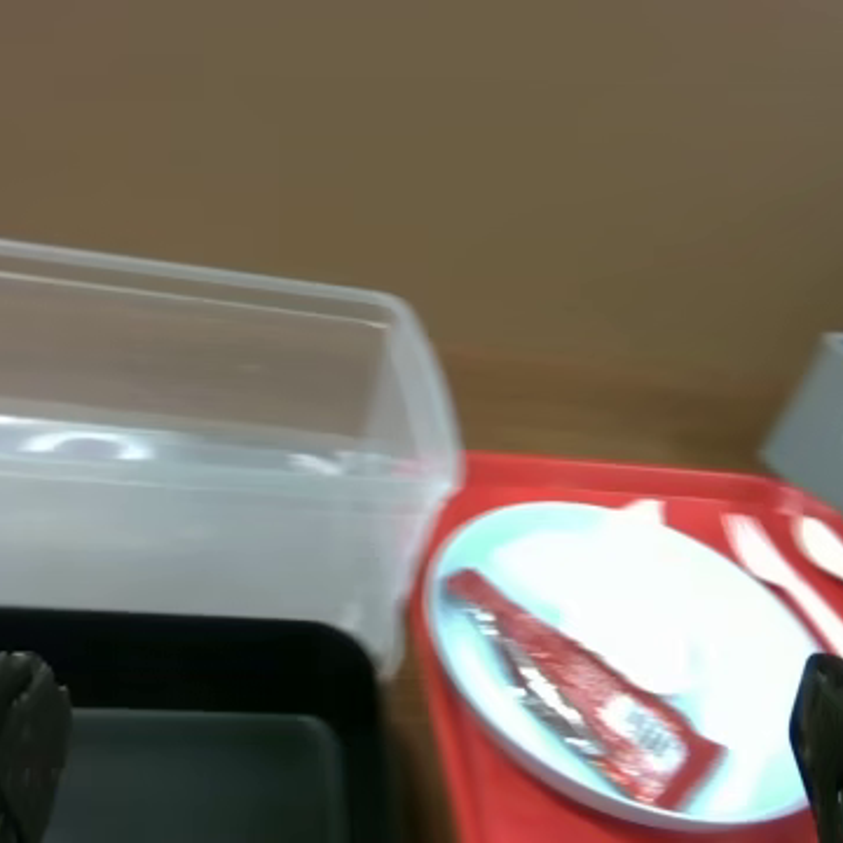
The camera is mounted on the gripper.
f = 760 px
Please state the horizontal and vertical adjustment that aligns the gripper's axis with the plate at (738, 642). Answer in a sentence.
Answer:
The in-plane displacement from the gripper axis to the plate at (738, 642) amounts to 0.151 m to the right and 0.187 m down.
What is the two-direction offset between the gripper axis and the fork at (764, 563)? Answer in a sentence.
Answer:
Aligning the claw with the fork at (764, 563) in gripper coordinates takes 0.191 m to the right and 0.190 m down.
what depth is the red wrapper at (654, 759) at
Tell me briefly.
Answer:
About 0.295 m from the camera.
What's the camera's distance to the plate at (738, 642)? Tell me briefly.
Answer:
0.370 m.
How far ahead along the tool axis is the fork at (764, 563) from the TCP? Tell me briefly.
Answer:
Looks like 0.284 m.
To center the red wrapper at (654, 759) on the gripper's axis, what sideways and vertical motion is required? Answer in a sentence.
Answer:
It's 0.088 m to the right and 0.176 m down in the gripper's frame.
